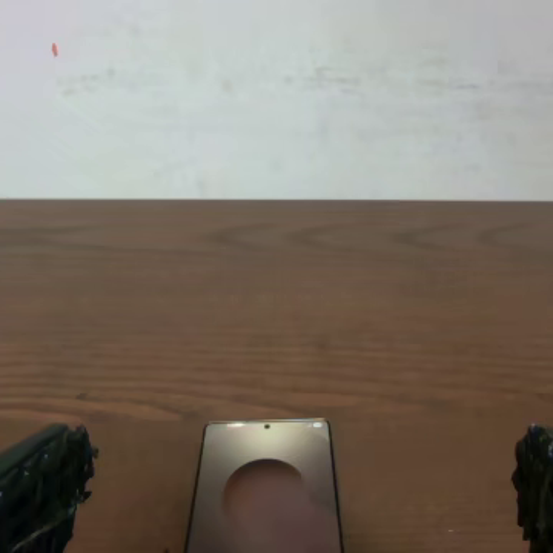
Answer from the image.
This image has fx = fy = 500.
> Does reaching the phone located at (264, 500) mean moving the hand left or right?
Left
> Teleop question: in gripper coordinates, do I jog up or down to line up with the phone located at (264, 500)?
Down
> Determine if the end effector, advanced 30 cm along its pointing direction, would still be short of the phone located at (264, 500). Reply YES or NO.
NO
